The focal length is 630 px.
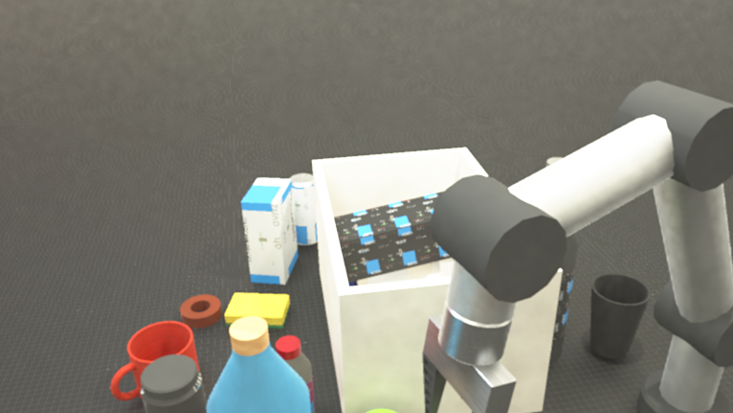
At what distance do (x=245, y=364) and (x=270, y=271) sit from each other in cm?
59.4

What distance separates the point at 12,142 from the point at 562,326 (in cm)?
157.1

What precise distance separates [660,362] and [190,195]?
3.281 ft

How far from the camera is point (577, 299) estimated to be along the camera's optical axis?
1.043 m

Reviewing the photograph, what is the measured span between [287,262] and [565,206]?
0.666 m

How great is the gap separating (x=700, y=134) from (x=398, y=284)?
0.338 metres

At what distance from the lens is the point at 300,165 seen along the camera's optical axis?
1556 mm

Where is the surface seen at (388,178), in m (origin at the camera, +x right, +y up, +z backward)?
(0.037, 0.046, -1.049)

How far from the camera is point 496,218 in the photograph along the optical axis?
0.493 metres

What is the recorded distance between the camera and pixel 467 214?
51.5 cm

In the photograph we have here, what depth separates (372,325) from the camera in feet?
2.363

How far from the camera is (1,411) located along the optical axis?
84.5cm

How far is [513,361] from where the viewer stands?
30.71 inches

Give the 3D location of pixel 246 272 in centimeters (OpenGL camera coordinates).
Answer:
(-21.9, -12.0, -113.4)

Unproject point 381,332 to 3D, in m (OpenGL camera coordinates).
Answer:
(0.017, -0.147, -0.727)

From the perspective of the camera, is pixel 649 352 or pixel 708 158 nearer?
pixel 708 158

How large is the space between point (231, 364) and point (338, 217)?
0.456 meters

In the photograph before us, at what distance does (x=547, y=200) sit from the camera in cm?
51.8

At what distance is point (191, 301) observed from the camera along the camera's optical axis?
1.027 m

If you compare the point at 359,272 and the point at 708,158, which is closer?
the point at 708,158
